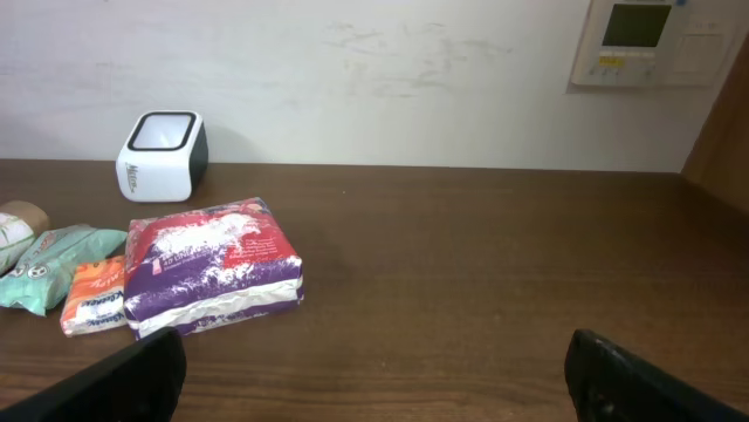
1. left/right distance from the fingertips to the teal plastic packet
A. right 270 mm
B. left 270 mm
B.
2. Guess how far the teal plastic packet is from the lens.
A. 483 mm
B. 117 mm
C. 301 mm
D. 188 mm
C.
